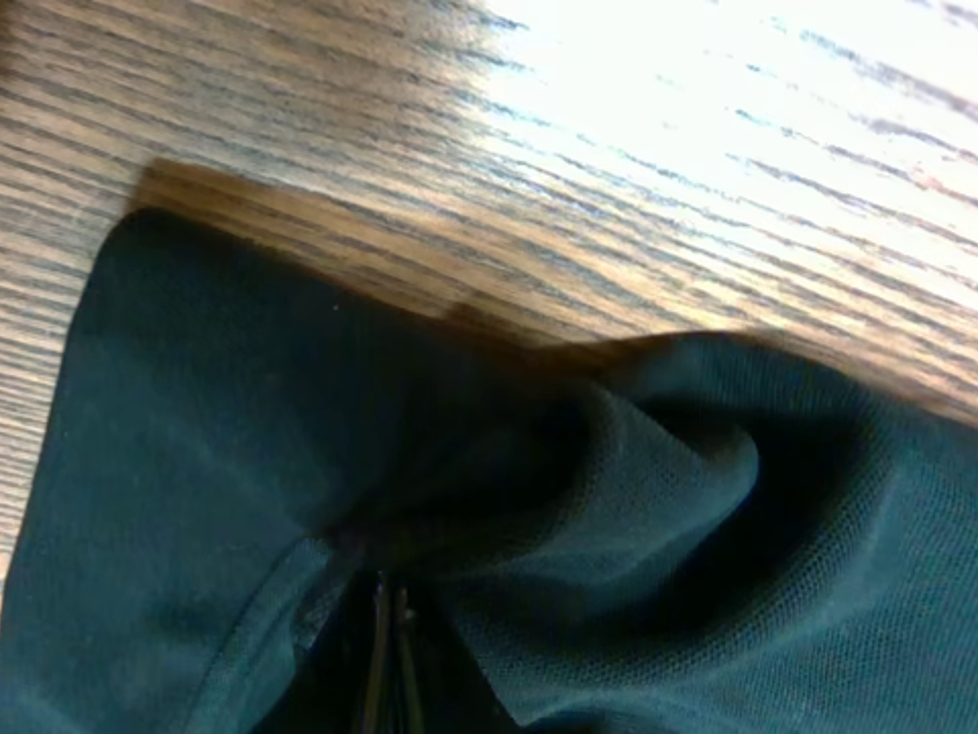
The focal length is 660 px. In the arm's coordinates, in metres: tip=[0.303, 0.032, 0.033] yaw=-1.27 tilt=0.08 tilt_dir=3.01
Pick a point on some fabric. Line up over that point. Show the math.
Fabric: at (708, 547)
Spot straight below the gripper: (397, 461)
Gap right in the image ~ 0.059 m
Gap up in the image ~ -0.015 m
Image right, in the arm's axes = (cos(yaw), sin(yaw)) = (cos(-1.27), sin(-1.27)) = (0.296, -0.955)
Image up, in the arm's axes = (-sin(yaw), cos(yaw)) = (0.955, 0.296)
Move = gap right * image right + gap up * image up = 0.059 * (0.296, -0.955) + (-0.015) * (0.955, 0.296) = (0.003, -0.061) m
New position = tip + move = (0.303, 0.032) + (0.003, -0.061) = (0.306, -0.029) m
Distance to move = sqrt(0.003**2 + (-0.061)**2) = 0.061 m
Lined up before the move (within 0.02 m)? 0.061 >= 0.02, so no
